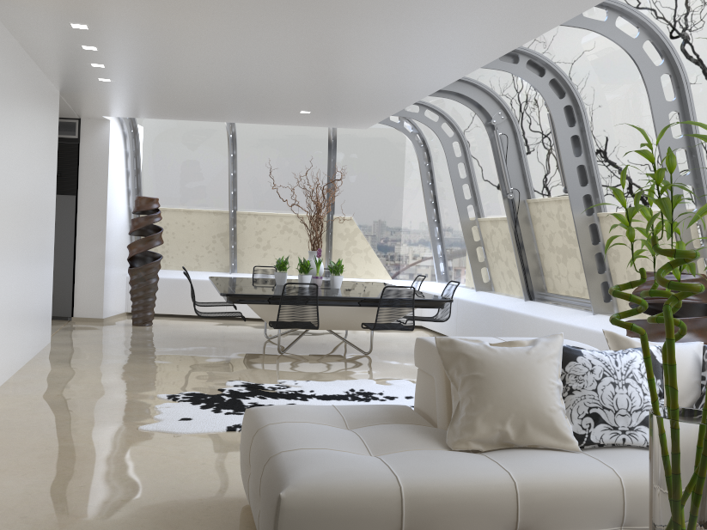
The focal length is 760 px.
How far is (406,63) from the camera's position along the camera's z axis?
6.59 metres

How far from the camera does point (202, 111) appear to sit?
977 centimetres

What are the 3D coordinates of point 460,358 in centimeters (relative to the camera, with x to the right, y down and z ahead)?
(49, 43, 347)

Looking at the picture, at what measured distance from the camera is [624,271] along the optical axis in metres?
7.23

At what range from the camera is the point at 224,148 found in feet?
39.2

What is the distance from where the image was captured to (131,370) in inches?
291

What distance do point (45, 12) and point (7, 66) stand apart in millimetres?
852

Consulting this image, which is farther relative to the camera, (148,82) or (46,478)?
(148,82)

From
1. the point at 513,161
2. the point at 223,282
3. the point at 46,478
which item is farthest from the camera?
the point at 223,282

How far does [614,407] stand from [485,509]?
0.88 m

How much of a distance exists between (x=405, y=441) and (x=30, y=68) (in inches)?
222

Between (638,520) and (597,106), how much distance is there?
194 inches

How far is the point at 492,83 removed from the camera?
8.43 metres

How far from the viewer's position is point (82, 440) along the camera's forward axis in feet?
16.1

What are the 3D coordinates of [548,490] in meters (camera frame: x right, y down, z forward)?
(0.75, 0.87, 2.91)

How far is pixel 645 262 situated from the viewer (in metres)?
6.85

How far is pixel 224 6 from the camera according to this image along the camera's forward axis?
5.22 meters

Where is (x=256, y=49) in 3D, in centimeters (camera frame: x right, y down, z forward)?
(-81, -180, 637)

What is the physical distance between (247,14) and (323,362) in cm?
411

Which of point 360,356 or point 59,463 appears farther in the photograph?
point 360,356

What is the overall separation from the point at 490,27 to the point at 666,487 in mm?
4123

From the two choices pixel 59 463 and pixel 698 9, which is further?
pixel 698 9

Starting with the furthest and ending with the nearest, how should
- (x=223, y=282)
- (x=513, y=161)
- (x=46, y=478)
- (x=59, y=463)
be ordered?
(x=223, y=282)
(x=513, y=161)
(x=59, y=463)
(x=46, y=478)
